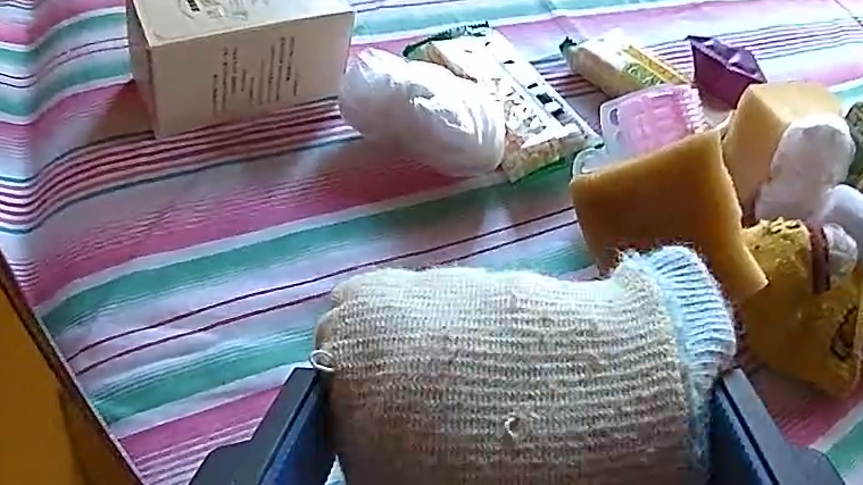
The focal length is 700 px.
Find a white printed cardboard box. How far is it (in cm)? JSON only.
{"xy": [242, 42], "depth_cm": 27.4}
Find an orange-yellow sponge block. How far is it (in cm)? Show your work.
Pixel: (652, 201)
Edges: (596, 261), (741, 211)
Apparent span = sqrt((741 - 596)**2 + (261 - 211)**2) = 153 px
Physical span ~ 5.8 cm
Depth = focal length * physical span / apparent span = 700 * 5.8 / 153 = 26.5 cm
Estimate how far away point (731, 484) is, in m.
0.095
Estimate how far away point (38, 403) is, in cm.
18.6
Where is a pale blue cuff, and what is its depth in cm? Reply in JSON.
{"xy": [698, 310], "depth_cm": 11.8}
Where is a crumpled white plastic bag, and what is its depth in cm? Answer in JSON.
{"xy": [430, 110], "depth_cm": 28.7}
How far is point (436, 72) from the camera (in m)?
0.304
